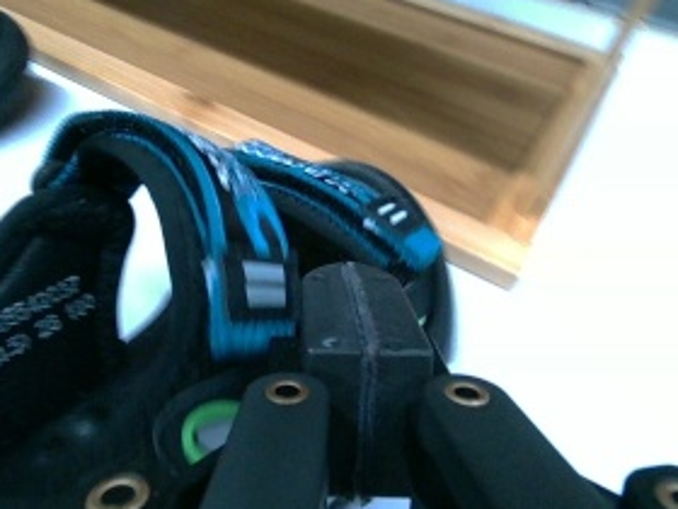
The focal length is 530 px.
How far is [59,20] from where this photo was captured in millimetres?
295

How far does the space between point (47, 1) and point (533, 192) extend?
11.85 inches

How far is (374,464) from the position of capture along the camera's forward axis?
0.257 ft

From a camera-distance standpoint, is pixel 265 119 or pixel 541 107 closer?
pixel 265 119

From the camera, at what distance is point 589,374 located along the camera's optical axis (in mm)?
182

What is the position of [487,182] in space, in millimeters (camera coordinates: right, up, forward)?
(65, 32, 241)

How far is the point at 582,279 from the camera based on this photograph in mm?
213

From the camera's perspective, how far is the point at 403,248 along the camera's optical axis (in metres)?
0.140

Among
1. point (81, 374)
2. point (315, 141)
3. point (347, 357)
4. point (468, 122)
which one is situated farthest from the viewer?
point (468, 122)

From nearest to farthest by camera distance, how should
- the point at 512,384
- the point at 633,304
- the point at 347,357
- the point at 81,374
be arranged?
1. the point at 347,357
2. the point at 81,374
3. the point at 512,384
4. the point at 633,304

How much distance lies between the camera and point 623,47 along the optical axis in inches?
6.95

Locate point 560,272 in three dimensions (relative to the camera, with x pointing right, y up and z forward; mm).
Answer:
(86, -7, 214)

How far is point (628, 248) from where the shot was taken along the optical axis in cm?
22.9

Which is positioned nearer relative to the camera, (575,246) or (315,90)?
(575,246)

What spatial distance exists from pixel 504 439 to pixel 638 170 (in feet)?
0.826

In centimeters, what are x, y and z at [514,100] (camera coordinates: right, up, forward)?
(9.4, 8.3, 29.6)

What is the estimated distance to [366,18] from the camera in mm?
347

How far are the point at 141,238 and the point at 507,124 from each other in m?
0.190

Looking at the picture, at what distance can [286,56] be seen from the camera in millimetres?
297

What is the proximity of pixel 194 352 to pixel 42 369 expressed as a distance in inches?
1.89

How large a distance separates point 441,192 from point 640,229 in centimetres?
8.8

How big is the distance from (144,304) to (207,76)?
0.148 metres

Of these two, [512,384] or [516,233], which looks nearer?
[512,384]
